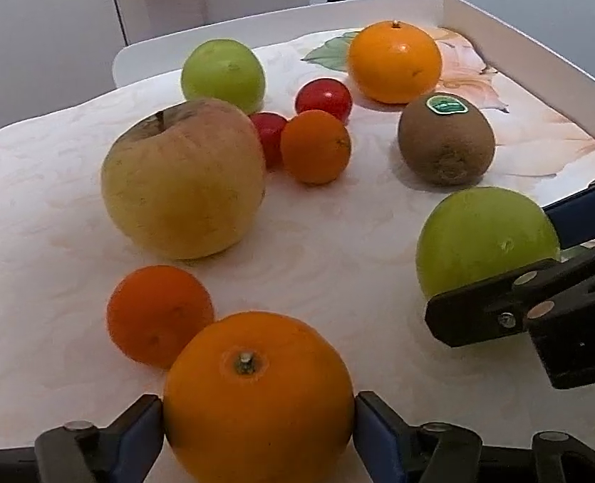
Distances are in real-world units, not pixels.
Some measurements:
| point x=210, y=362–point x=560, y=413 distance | 12.4 centimetres |
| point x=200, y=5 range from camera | 115.2 centimetres |
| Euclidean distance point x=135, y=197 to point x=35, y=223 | 10.4 centimetres |
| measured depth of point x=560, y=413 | 16.6 centimetres |
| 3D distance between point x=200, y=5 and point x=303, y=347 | 118.8 centimetres |
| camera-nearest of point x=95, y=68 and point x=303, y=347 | Point x=303, y=347 |
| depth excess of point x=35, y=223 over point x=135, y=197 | 6.6 centimetres |
